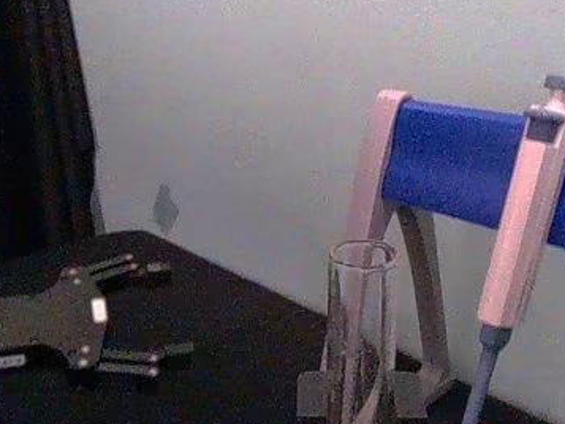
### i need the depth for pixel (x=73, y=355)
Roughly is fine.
0.39 m

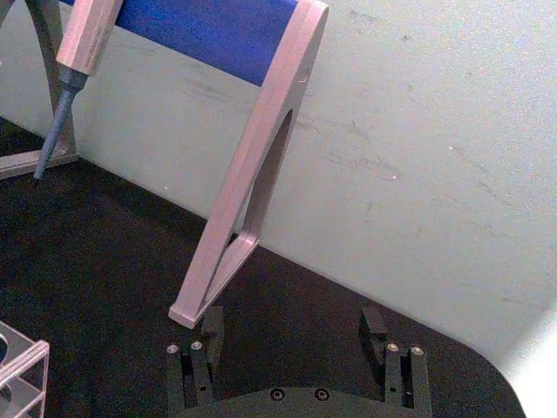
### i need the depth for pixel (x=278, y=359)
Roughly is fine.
0.30 m

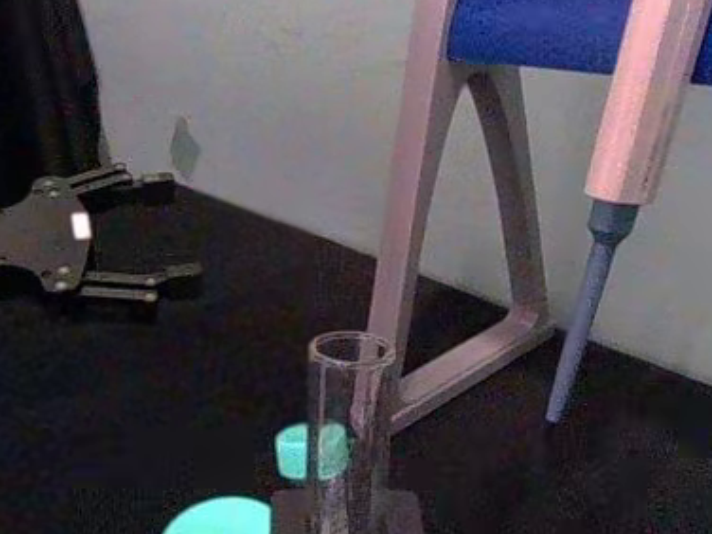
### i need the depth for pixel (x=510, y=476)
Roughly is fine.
0.39 m

